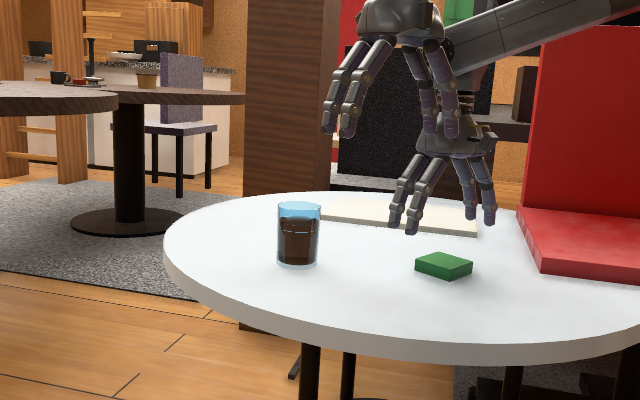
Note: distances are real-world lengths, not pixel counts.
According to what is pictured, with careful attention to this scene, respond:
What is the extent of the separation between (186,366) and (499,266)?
100.0 cm

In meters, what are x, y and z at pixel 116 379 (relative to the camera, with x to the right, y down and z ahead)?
(-0.553, 0.488, 1.502)

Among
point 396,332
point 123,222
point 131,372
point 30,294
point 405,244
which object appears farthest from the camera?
point 123,222

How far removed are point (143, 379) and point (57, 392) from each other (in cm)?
21.3

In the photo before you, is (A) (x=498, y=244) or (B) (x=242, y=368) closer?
(A) (x=498, y=244)

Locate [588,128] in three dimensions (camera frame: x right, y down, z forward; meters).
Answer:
(0.622, -0.166, 1.280)

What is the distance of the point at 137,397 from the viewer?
4.672 feet

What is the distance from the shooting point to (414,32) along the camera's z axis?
0.707 m

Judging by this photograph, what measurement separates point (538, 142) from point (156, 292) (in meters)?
1.456

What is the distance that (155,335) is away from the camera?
69.57 inches

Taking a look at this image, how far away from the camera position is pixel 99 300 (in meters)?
2.011

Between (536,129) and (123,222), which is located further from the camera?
(123,222)

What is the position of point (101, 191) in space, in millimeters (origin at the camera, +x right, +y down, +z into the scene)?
(-1491, -58, 3770)

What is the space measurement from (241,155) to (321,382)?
4551 millimetres

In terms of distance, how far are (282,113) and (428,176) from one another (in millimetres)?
878

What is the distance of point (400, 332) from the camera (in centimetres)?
68.9

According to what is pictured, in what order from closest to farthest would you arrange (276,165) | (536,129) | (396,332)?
(396,332) < (536,129) < (276,165)

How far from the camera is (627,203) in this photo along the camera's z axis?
4.230 ft

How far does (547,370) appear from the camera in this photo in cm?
166.7

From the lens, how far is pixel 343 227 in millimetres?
1179

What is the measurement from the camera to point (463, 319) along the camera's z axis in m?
0.739

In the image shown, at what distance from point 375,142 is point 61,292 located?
130.2 centimetres

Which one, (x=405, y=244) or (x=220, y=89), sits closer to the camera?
(x=405, y=244)
